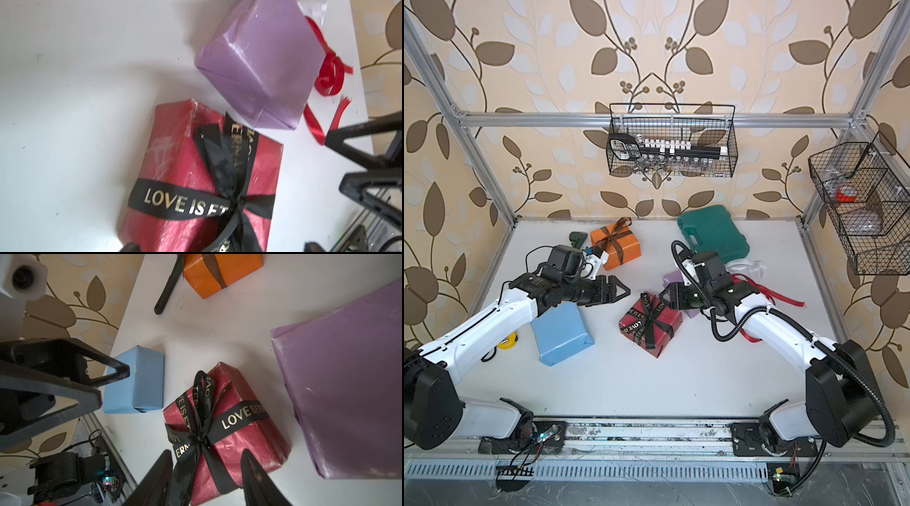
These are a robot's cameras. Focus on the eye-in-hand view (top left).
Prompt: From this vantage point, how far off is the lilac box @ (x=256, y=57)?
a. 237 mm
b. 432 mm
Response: a.

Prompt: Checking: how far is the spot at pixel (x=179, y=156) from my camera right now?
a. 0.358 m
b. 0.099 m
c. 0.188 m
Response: c.

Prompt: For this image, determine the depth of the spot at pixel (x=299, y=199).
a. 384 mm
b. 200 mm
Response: a.

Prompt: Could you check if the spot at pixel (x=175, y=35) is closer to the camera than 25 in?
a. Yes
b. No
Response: a.

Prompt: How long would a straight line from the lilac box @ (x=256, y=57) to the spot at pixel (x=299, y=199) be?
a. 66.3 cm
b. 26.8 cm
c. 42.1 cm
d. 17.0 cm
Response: b.

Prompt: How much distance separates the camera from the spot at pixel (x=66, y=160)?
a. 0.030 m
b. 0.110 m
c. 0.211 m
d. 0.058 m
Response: c.

